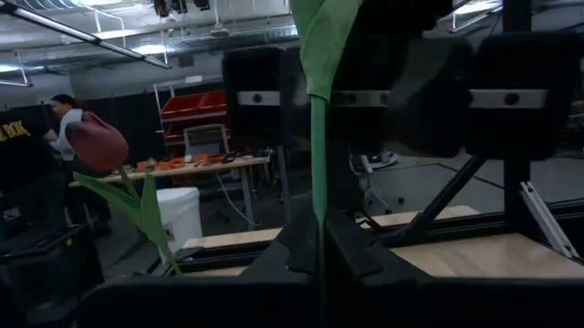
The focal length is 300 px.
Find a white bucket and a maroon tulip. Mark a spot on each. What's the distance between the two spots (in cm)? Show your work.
White bucket: at (177, 199), depth ≈ 224.2 cm
Maroon tulip: at (98, 142), depth ≈ 22.2 cm
Gap in the image plane ≈ 78.3 cm
Depth gap = 224.2 - 22.2 = 202.0 cm
Total distance = sqrt(gap in the image plane^2 + depth gap^2) = sqrt(78.3^2 + 202.0^2) = 216.6 cm
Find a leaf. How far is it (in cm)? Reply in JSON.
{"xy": [119, 199], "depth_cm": 25.3}
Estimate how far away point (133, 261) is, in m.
2.544
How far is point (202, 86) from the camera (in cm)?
398.3
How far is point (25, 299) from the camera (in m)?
1.755
